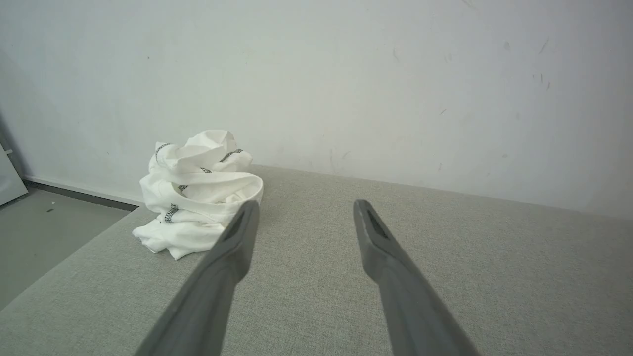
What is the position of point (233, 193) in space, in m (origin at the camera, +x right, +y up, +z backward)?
(-0.101, -0.026, -0.306)

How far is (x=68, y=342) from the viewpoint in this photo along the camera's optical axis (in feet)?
0.69

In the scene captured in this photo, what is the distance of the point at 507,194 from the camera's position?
0.56 metres

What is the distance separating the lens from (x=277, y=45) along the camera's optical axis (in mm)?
545

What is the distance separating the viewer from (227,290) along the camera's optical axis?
70 millimetres

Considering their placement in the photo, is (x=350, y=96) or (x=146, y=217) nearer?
(x=146, y=217)

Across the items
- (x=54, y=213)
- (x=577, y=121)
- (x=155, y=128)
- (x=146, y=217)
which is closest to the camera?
(x=146, y=217)

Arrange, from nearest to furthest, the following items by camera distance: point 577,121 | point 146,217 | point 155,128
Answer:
point 146,217, point 577,121, point 155,128

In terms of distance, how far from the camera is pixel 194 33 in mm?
578

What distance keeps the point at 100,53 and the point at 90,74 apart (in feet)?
0.29

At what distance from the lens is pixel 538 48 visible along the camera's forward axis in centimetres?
42.5

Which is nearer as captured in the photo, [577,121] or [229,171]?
[229,171]

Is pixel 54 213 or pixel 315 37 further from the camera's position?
pixel 54 213

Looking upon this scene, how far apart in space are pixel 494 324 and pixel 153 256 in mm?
369

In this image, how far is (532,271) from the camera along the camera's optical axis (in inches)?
10.44

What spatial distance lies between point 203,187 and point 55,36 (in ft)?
2.81

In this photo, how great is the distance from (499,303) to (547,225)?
0.698 ft

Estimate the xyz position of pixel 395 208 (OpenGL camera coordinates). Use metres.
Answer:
(0.126, -0.055, -0.378)

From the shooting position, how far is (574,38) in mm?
403

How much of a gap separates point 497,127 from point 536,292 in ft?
1.24

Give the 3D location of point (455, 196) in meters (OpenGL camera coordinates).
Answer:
(0.251, -0.041, -0.429)

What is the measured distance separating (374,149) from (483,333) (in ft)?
1.45

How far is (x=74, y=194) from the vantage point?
1.06 m
